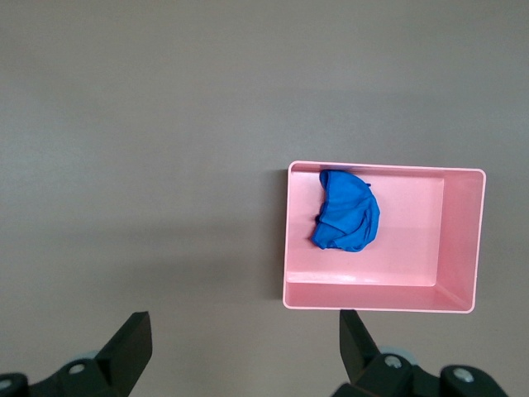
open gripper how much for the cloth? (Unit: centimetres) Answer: 10.8
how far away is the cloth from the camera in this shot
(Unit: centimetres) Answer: 58.1
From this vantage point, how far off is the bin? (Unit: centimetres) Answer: 62.6
